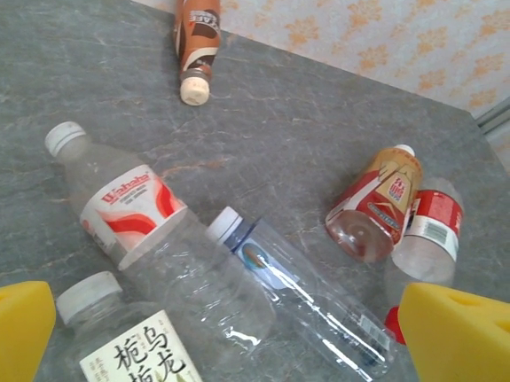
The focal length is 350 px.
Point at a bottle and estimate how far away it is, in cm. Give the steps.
Position in the image: (366, 222)
Edges: (355, 182), (406, 221)
Size in the image = √((406 − 355)² + (221 − 182)²) = 64 px
True size ≈ 6.4 cm
Distance = focal length × true size ÷ size in the image = 350 × 6.4 ÷ 64 = 35.0 cm
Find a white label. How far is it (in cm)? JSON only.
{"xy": [148, 353], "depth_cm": 21.2}
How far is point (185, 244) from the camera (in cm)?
25.2
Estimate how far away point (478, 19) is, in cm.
54.3
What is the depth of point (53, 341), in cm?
23.7
